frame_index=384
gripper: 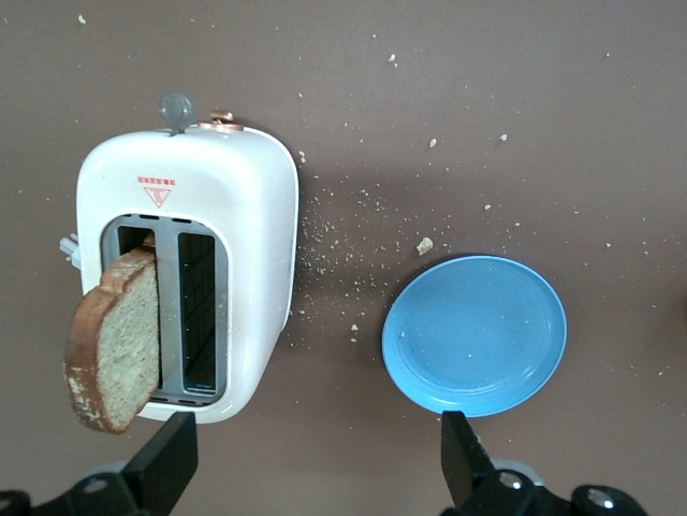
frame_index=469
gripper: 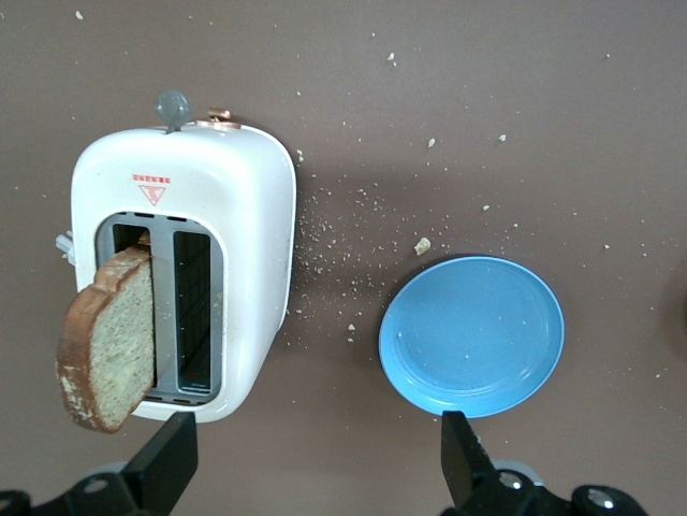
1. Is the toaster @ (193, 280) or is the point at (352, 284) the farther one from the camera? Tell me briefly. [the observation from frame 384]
The point at (352, 284) is further.
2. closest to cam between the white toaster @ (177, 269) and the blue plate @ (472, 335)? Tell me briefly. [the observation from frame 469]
It looks like the white toaster is nearer.
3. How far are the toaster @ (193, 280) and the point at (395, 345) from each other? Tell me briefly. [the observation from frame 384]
roughly 24.6 centimeters
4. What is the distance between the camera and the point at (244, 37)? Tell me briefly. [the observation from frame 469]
Somewhere near 37.8 centimeters.
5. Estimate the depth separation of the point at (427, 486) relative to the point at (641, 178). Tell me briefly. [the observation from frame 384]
by 14.2 centimeters
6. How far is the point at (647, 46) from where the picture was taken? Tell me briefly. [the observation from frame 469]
I'd say 37.0 centimeters.
